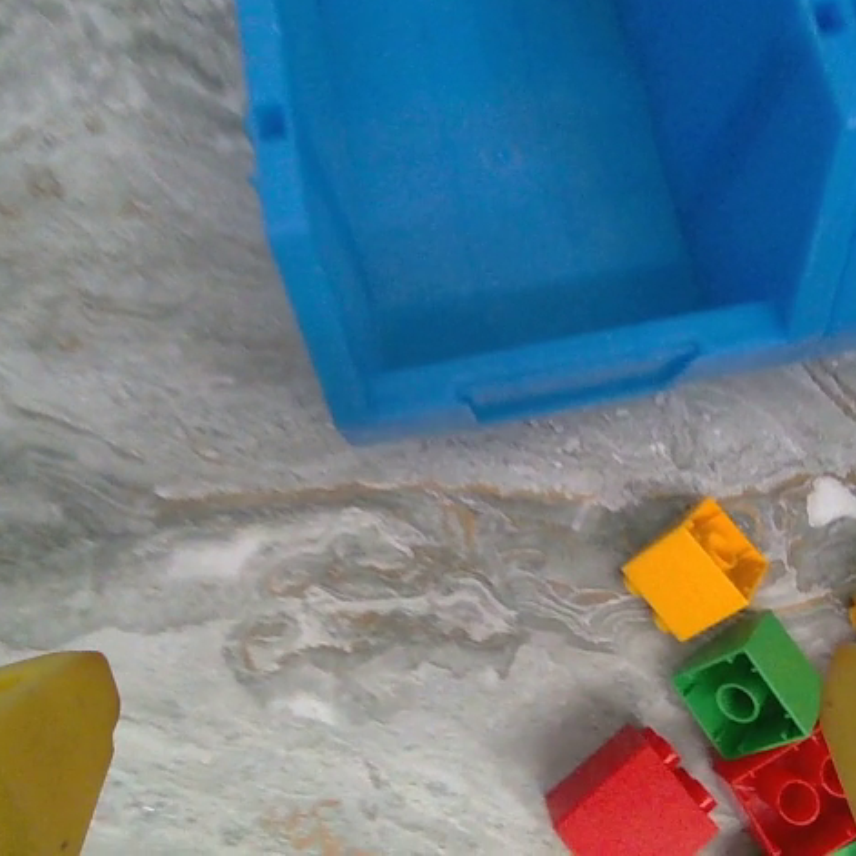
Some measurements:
Input: To slide the green lego at pixel (749, 687) to the nearest side edge of the photo, which way should it move, left or right?
Output: right
Input: In an image editor, if I drag the green lego at pixel (749, 687) horizontally until it overlaps the gripper, which direction, left or right, do I drag?
Output: left
